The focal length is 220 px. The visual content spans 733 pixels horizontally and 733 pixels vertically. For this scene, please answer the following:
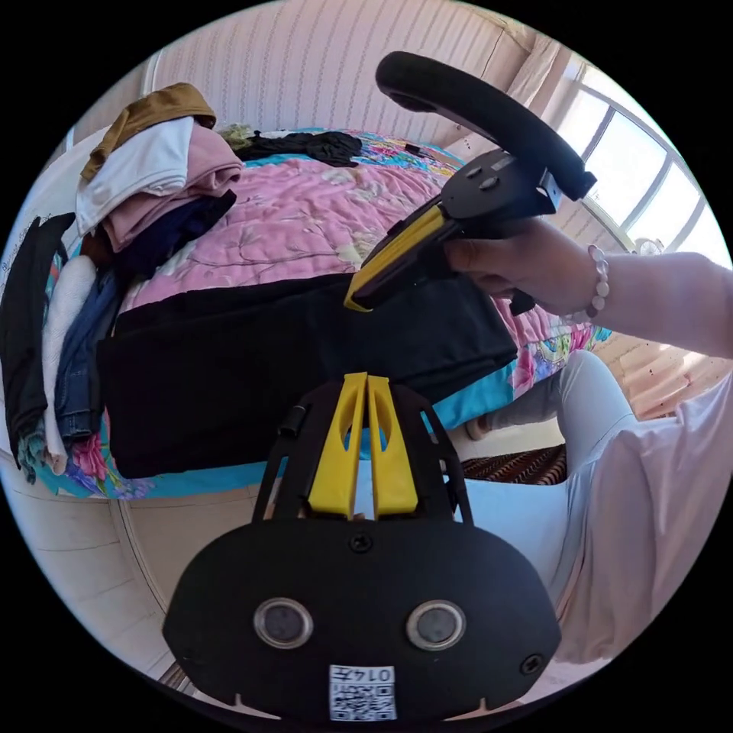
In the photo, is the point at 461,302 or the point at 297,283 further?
the point at 461,302

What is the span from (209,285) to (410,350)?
0.324m

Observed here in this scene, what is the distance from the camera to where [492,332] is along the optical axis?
1.118 ft

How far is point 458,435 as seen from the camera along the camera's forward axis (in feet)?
3.092

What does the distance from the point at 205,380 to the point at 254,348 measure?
0.071 metres

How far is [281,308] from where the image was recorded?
25.1cm

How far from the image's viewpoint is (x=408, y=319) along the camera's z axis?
30.4 cm

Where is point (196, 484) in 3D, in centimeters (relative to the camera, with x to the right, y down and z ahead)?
(-26.2, 16.9, 23.9)

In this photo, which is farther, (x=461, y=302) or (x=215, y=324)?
(x=461, y=302)

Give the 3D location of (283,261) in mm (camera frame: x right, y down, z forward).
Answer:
(-140, -185, 312)

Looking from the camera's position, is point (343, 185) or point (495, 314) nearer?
point (495, 314)

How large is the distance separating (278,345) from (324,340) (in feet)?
0.184

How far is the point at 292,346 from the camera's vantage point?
0.243m

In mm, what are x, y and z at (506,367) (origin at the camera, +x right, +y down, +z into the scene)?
(277, -12, 381)

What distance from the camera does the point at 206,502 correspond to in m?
0.641

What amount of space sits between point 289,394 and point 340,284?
16.0 cm

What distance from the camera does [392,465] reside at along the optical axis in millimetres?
73

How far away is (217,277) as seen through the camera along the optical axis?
0.274 m

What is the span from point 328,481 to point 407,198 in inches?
30.20

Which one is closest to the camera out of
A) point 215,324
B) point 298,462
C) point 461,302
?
point 298,462

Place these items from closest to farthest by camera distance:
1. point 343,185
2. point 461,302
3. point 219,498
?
point 461,302 < point 343,185 < point 219,498

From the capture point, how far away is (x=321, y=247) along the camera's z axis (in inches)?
13.42

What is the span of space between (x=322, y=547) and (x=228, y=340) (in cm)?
25.4
